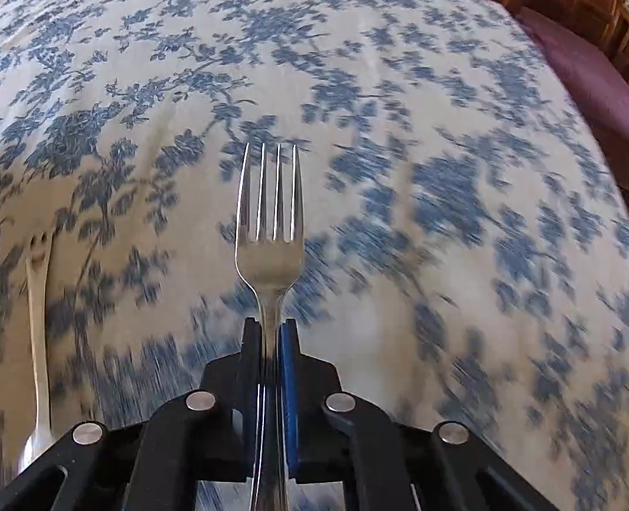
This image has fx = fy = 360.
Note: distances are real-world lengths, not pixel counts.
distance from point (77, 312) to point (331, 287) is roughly 0.114m
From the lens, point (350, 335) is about 0.149m away.
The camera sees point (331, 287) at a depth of 0.158m.
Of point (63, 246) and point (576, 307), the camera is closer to point (63, 246).
